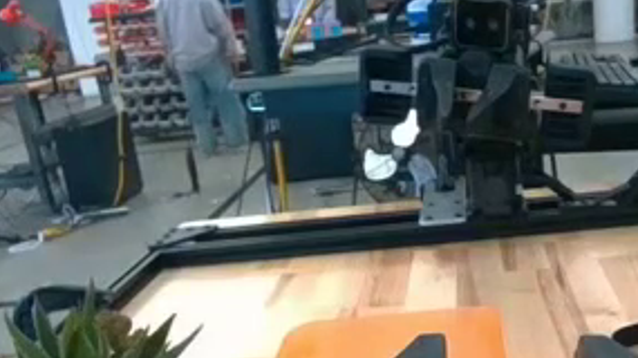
greater camera distance (the spot at pixel x=433, y=305, the spot at pixel x=493, y=350): The spot at pixel x=433, y=305
the spot at pixel x=160, y=148/the spot at pixel x=128, y=222 closer to camera: The spot at pixel x=128, y=222
the spot at pixel x=580, y=227 distance from lens: 527 mm
estimated depth of the spot at pixel x=171, y=164: 3759 mm
spatial distance the spot at pixel x=433, y=305 to the spot at pixel x=128, y=222: 2831 mm
the spot at pixel x=345, y=289 depth from viewpoint: 474 mm
